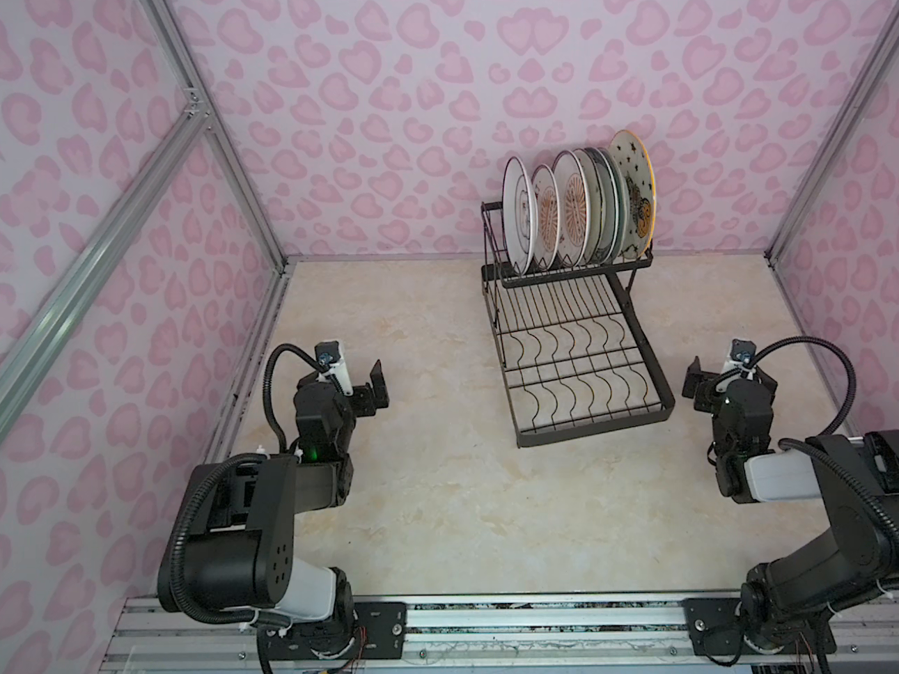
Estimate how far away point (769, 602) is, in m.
0.652
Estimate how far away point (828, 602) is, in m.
0.582
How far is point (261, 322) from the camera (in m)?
1.175
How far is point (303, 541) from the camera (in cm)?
83.9
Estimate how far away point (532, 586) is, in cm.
79.0
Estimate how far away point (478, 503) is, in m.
0.870
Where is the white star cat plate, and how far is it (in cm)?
(642, 212), 86.8 cm
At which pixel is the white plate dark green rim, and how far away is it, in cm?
(609, 242), 84.1 cm
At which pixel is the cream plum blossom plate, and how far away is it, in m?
(592, 246), 0.837 m
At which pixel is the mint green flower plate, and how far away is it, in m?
(611, 243), 0.841 m
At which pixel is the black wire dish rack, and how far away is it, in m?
(579, 356), 1.027 m
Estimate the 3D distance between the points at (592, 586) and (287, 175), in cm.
96.1
